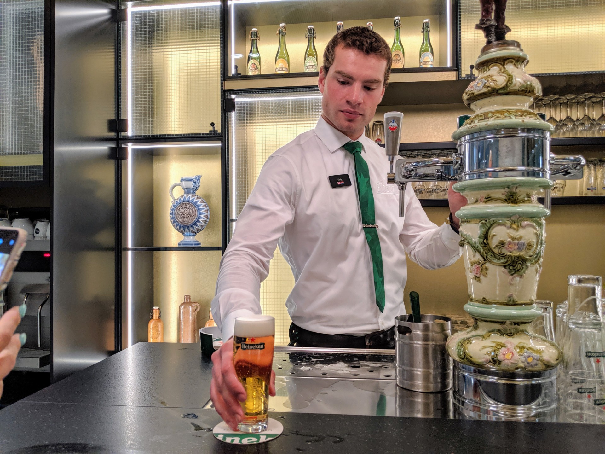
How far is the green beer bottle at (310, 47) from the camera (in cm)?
282.4
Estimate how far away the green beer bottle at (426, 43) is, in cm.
271.5
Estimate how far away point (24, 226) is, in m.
2.564
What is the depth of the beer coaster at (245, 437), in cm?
61.1
